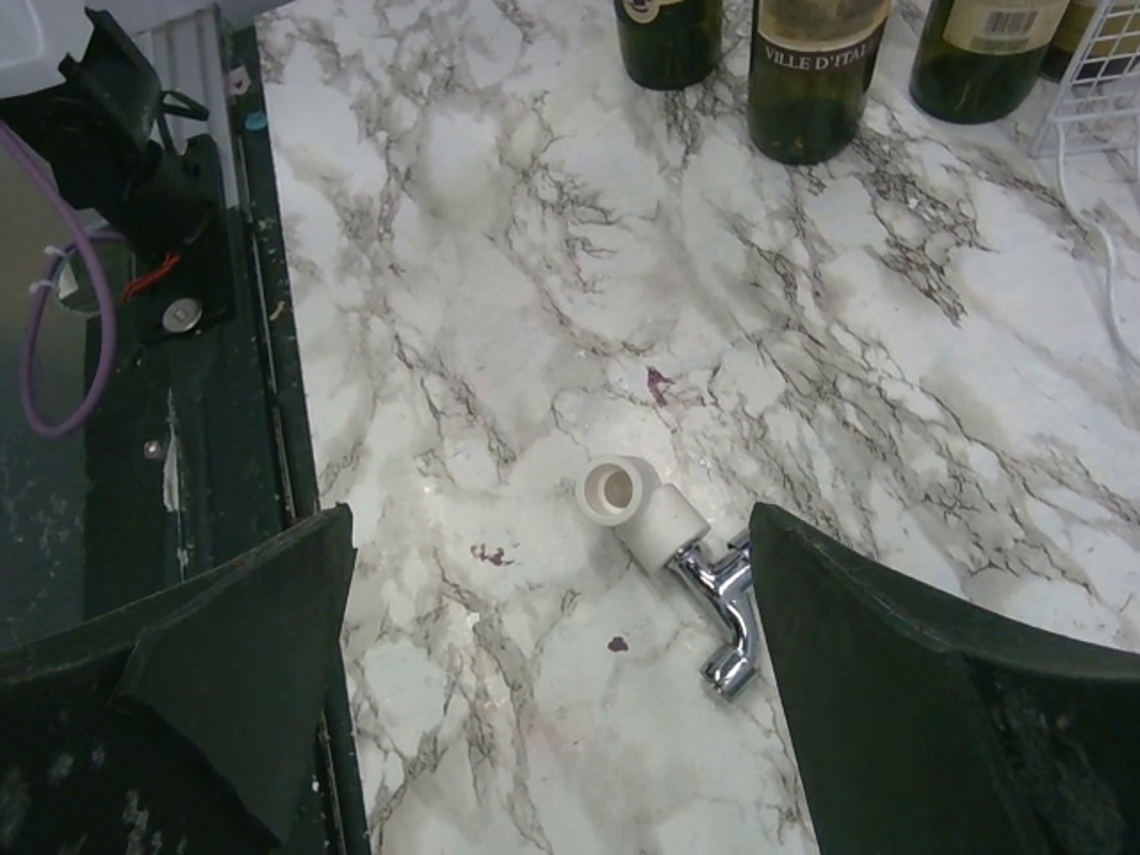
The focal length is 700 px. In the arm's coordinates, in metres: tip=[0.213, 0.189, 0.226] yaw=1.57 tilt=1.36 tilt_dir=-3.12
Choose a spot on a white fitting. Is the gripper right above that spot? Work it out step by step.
White fitting: pixel (624, 497)
Spot straight below the gripper: (631, 676)
Offset right in the picture ~ 0.005 m
Offset up in the picture ~ 0.076 m
Picture right, in the arm's axes = (cos(yaw), sin(yaw)) = (cos(1.57), sin(1.57)) = (0.001, 1.000)
Picture up, in the arm's axes = (-sin(yaw), cos(yaw)) = (-1.000, 0.001)
Move = offset right * picture right + offset up * picture up = 0.005 * (0.001, 1.000) + 0.076 * (-1.000, 0.001) = (-0.076, 0.005) m
Target = tip + move = (0.213, 0.189) + (-0.076, 0.005) = (0.137, 0.194) m
Length of the move = sqrt((-0.076)**2 + 0.005**2) = 0.076 m
Lined up (within 0.02 m)? 0.076 >= 0.02, so no
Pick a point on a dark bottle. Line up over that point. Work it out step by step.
Dark bottle: pixel (813, 57)
Spot straight below the gripper: (631, 676)
Offset right in the picture ~ 0.125 m
Offset up in the picture ~ 0.308 m
Picture right, in the arm's axes = (cos(yaw), sin(yaw)) = (cos(1.57), sin(1.57)) = (0.001, 1.000)
Picture up, in the arm's axes = (-sin(yaw), cos(yaw)) = (-1.000, 0.001)
Move = offset right * picture right + offset up * picture up = 0.125 * (0.001, 1.000) + 0.308 * (-1.000, 0.001) = (-0.308, 0.125) m
Target = tip + move = (0.213, 0.189) + (-0.308, 0.125) = (-0.095, 0.314) m
Length of the move = sqrt((-0.308)**2 + 0.125**2) = 0.332 m
Lined up to begin with (within 0.02 m)? 0.332 >= 0.02, so no
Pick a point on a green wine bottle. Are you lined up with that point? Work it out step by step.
Green wine bottle: pixel (670, 36)
Spot straight below the gripper: (631, 676)
Offset right in the picture ~ 0.053 m
Offset up in the picture ~ 0.402 m
Picture right, in the arm's axes = (cos(yaw), sin(yaw)) = (cos(1.57), sin(1.57)) = (0.001, 1.000)
Picture up, in the arm's axes = (-sin(yaw), cos(yaw)) = (-1.000, 0.001)
Move = offset right * picture right + offset up * picture up = 0.053 * (0.001, 1.000) + 0.402 * (-1.000, 0.001) = (-0.402, 0.053) m
Target = tip + move = (0.213, 0.189) + (-0.402, 0.053) = (-0.189, 0.242) m
Length of the move = sqrt((-0.402)**2 + 0.053**2) = 0.405 m
Lined up (within 0.02 m)? 0.405 >= 0.02, so no
